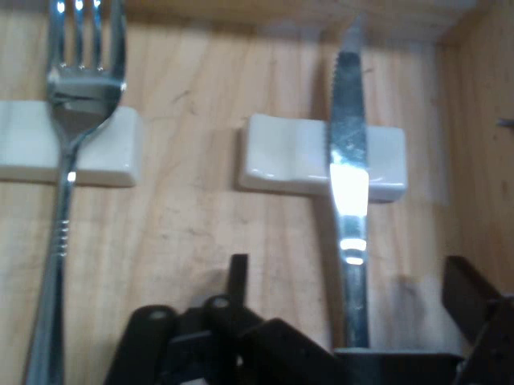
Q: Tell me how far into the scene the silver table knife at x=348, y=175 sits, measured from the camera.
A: 0.214 m.
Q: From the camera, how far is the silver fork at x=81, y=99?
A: 0.205 m.
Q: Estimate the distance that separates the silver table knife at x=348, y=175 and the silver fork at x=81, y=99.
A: 0.119 m.
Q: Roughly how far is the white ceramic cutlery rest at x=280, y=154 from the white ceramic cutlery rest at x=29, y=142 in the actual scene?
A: 0.106 m.
